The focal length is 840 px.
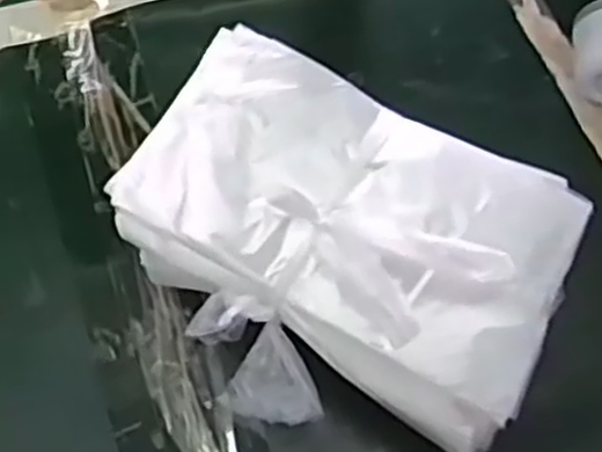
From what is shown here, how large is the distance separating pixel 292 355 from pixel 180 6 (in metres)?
0.258

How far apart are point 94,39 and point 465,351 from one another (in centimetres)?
30.8

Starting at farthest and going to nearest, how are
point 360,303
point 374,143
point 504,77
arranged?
point 504,77 > point 374,143 > point 360,303

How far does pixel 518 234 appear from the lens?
0.462 m

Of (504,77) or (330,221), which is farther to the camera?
(504,77)

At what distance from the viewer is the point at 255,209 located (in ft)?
1.486

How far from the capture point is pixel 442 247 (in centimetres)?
45.4

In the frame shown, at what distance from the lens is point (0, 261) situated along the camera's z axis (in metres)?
0.502

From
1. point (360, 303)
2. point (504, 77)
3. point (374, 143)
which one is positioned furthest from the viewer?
point (504, 77)

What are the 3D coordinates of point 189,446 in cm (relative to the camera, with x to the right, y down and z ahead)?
(-6.0, 11.5, 46.6)

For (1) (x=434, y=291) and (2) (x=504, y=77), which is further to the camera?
(2) (x=504, y=77)

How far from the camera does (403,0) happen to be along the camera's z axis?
590 millimetres

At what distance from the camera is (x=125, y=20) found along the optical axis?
1.816ft

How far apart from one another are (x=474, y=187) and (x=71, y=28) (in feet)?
0.950

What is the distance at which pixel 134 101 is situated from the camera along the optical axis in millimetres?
535

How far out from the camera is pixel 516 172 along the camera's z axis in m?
0.498

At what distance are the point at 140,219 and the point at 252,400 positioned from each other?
4.49 inches

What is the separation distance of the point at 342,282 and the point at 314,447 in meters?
0.096

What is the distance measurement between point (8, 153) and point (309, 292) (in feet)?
0.717

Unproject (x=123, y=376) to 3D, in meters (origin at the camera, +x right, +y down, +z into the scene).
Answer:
(-0.099, 0.082, 0.480)

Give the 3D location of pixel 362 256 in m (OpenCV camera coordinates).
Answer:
(0.032, 0.015, 0.447)

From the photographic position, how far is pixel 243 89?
1.576ft

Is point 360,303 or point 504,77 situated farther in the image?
point 504,77
